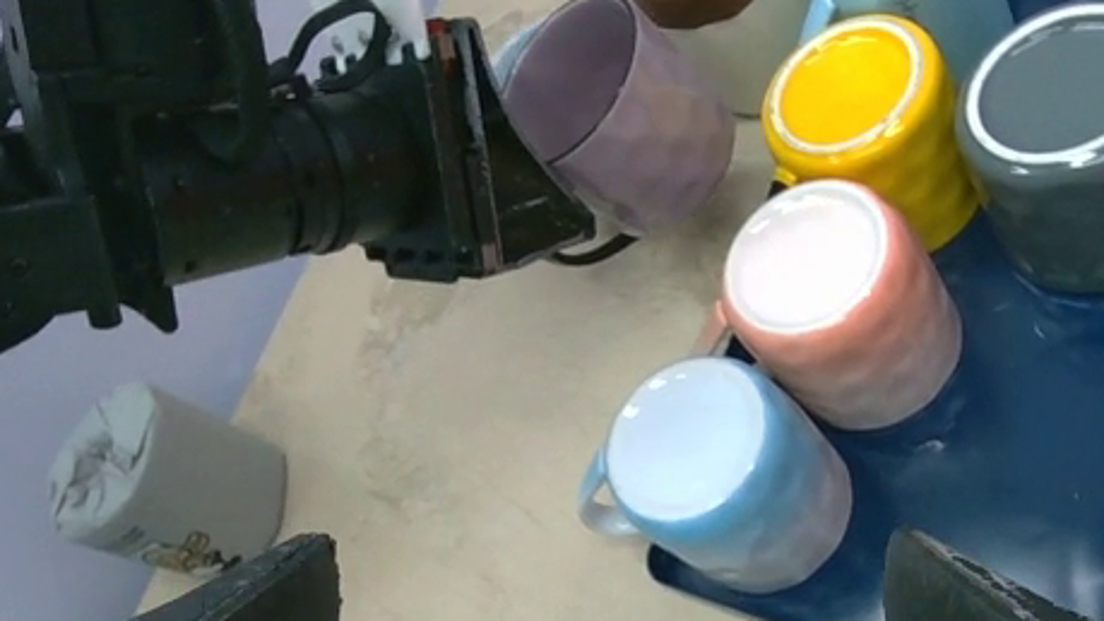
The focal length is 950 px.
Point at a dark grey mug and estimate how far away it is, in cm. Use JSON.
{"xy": [1085, 148], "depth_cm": 34.2}
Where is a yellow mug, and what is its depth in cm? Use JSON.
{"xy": [862, 102], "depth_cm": 40.9}
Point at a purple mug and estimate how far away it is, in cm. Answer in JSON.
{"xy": [566, 71], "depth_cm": 46.7}
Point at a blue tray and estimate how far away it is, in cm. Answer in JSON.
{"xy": [1037, 468], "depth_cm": 39.8}
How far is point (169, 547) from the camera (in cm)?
60.6
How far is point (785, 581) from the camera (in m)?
0.430
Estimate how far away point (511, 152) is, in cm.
39.9
